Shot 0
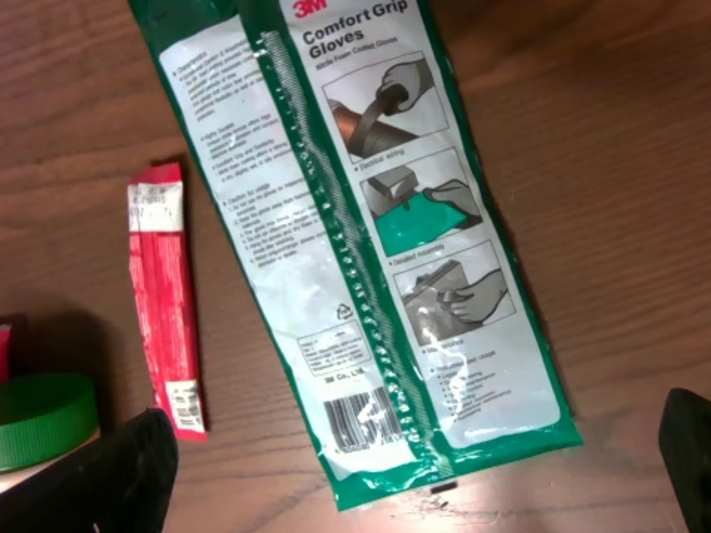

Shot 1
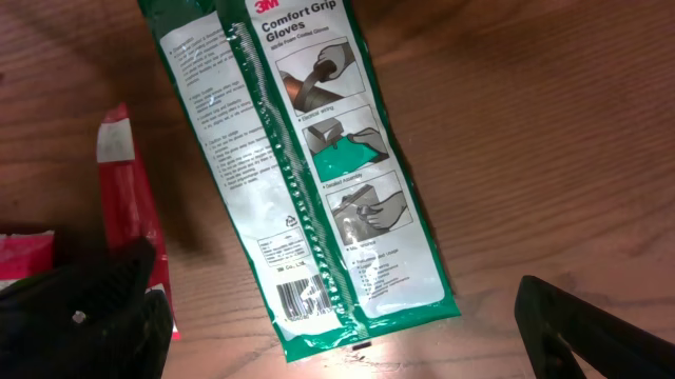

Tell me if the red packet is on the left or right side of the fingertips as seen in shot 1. Left
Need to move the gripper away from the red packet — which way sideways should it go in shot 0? Right
